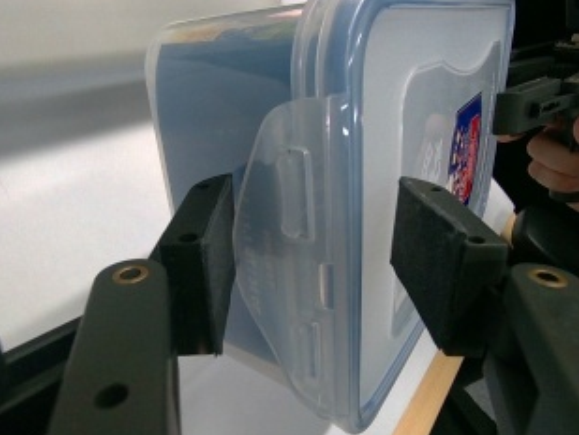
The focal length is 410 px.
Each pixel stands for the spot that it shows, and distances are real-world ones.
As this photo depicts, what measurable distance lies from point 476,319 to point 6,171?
0.652ft

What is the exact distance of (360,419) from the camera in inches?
5.71

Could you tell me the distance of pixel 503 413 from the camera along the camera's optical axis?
7.1 cm

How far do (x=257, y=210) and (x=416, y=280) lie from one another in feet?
0.17

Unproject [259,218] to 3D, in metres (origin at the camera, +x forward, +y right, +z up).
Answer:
(0.128, -0.009, 0.000)

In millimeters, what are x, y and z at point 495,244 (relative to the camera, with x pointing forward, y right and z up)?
(79, 40, -5)

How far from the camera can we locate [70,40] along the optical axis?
0.22m

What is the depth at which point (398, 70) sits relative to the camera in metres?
0.13

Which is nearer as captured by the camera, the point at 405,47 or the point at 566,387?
the point at 566,387

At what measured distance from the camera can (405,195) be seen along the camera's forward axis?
10.8cm

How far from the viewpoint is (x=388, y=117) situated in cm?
13.6

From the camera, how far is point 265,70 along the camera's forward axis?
109 mm

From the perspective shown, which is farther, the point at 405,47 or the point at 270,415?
the point at 270,415

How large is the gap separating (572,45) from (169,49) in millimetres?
253

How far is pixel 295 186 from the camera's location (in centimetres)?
11.0

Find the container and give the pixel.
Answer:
(379, 135)

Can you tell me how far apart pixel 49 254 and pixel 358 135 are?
0.15 meters

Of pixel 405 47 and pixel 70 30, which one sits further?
pixel 70 30
